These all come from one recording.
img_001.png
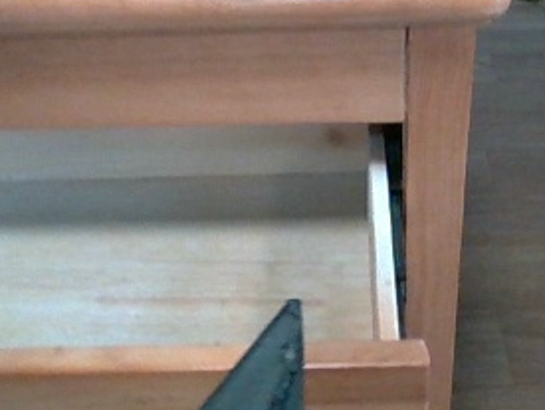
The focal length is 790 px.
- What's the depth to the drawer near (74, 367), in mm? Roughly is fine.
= 330
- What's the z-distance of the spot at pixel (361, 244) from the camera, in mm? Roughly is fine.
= 532
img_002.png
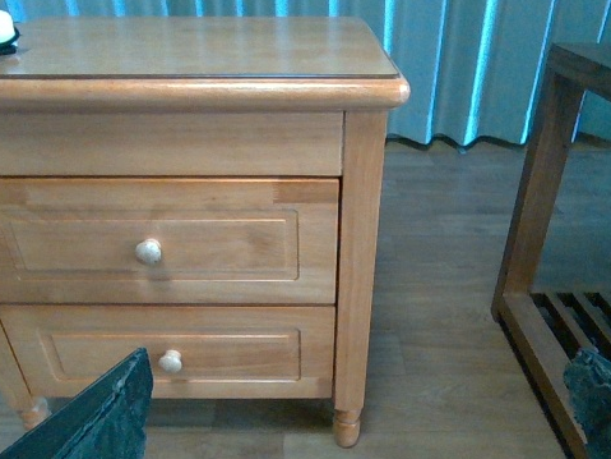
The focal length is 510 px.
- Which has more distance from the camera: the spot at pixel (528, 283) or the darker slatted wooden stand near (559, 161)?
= spot at pixel (528, 283)
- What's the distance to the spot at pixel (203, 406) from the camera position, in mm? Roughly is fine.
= 736
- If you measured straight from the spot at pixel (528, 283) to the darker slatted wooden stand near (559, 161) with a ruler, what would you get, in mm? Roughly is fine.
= 225
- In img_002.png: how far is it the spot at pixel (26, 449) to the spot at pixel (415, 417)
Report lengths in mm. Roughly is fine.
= 721
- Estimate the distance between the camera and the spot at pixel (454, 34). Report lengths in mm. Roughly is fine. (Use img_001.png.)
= 413
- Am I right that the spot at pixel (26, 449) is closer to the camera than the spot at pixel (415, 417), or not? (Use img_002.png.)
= Yes
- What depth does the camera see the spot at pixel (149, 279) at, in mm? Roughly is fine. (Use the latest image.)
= 525
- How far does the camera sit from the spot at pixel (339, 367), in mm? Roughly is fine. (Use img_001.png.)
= 317
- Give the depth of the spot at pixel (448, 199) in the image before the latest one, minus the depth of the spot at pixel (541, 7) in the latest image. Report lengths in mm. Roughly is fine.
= -976
